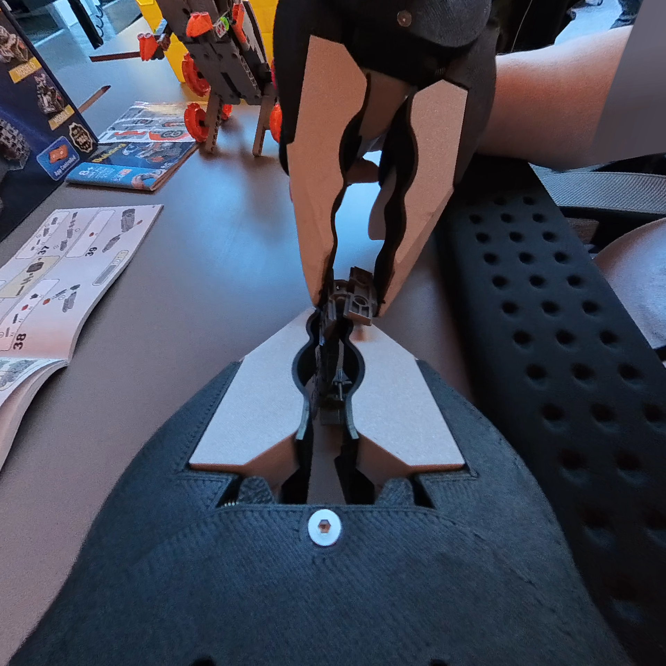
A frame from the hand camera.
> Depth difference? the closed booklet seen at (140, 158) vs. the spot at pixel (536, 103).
13.9 centimetres
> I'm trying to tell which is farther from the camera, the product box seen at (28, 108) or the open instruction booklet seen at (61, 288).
The product box
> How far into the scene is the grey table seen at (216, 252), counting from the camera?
25.3 centimetres
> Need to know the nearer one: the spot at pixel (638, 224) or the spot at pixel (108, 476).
The spot at pixel (108, 476)
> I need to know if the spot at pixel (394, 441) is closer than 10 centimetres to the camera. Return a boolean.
True
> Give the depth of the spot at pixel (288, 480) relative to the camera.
15.1 centimetres
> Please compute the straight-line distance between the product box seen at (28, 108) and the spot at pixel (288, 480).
46.5 centimetres
